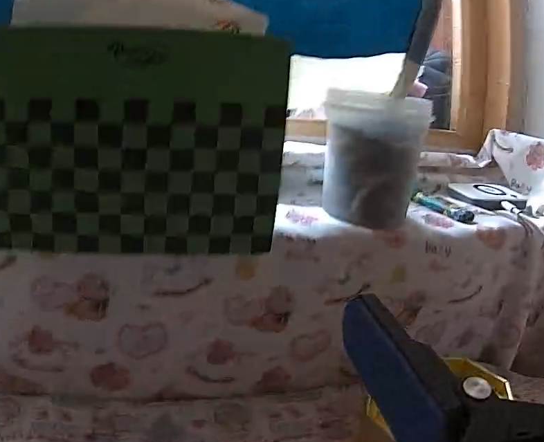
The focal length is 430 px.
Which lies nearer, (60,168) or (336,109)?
(60,168)

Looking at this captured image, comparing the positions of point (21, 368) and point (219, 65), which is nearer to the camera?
point (219, 65)

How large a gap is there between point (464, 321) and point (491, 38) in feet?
1.191

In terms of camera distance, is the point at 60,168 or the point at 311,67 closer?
the point at 60,168

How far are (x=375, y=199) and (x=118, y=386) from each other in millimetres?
245

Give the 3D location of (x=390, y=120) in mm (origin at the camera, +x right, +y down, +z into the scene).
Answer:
(92, -73, 309)

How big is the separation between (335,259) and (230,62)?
0.538 feet

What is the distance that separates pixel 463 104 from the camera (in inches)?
20.27

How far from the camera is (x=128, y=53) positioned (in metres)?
0.198

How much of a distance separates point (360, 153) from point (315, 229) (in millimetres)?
69

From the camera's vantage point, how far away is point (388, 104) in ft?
0.990

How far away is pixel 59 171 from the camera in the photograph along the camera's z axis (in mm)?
208

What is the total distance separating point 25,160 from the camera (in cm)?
20.0

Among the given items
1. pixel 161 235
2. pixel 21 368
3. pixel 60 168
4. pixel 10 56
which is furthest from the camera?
pixel 21 368

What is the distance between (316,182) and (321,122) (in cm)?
8.8

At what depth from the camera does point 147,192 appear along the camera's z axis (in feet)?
0.753

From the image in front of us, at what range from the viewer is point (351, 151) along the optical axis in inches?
12.93

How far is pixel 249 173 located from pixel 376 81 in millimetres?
175

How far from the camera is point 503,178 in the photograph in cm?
49.8

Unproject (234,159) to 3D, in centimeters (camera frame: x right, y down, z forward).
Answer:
(-2.1, -3.5, 23.9)

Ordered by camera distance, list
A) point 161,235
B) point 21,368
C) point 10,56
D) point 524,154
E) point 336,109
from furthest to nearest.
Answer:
point 524,154 > point 336,109 > point 21,368 > point 161,235 > point 10,56

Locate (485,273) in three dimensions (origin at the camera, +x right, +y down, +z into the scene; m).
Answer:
(0.208, 0.054, 0.371)

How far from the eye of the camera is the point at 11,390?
0.266 m
